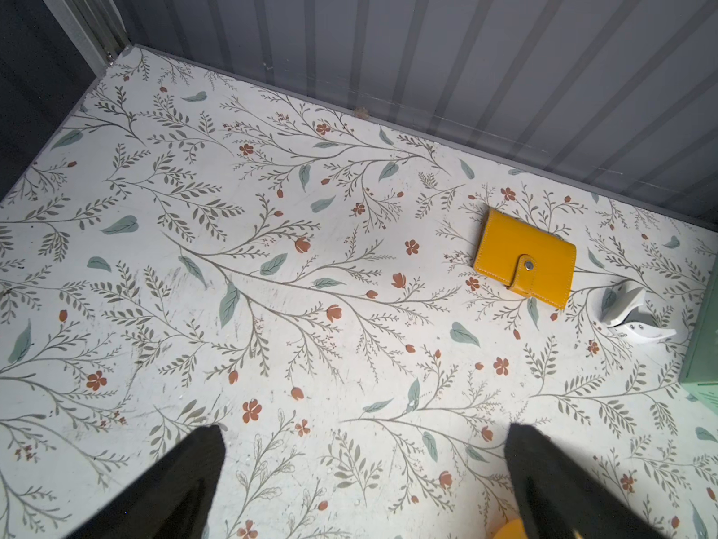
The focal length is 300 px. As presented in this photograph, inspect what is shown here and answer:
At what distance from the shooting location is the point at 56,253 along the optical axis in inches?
10.98

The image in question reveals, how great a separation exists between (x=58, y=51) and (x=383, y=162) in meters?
0.40

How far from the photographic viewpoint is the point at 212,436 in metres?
0.09

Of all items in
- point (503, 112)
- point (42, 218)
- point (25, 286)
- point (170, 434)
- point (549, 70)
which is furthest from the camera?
point (503, 112)

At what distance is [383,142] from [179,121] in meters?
0.24

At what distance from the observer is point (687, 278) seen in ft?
1.18

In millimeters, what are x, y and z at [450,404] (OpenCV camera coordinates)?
(85, 116, 279)

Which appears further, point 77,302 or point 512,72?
point 512,72

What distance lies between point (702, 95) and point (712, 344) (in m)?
0.23

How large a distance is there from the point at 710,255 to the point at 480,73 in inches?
14.18

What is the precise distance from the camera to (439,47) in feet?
1.05

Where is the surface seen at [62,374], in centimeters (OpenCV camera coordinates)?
(-24.3, 8.0, 24.8)

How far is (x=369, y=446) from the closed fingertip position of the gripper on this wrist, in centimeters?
18.8

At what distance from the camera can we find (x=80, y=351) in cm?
25.5

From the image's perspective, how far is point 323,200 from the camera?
0.33 meters

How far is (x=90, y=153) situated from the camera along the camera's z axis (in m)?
0.32

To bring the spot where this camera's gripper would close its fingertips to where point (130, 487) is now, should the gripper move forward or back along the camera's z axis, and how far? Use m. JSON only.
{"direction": "back", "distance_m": 0.025}

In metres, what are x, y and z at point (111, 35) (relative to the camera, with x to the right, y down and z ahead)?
(-0.312, -0.276, 0.382)

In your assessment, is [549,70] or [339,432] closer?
[339,432]

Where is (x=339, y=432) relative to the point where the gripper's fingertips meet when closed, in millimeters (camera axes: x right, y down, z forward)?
(-17, 81, 164)

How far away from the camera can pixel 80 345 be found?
10.10 inches

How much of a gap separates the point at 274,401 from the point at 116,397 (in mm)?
126

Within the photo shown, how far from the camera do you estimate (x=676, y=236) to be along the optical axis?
0.38m

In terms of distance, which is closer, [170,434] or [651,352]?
[170,434]

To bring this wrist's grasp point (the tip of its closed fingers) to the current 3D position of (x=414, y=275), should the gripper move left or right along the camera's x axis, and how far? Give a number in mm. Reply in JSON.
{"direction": "right", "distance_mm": 58}

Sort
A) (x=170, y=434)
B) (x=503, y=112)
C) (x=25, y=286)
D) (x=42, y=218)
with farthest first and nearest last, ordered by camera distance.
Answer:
(x=503, y=112) > (x=42, y=218) > (x=25, y=286) > (x=170, y=434)

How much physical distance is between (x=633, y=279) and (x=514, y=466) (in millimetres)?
378
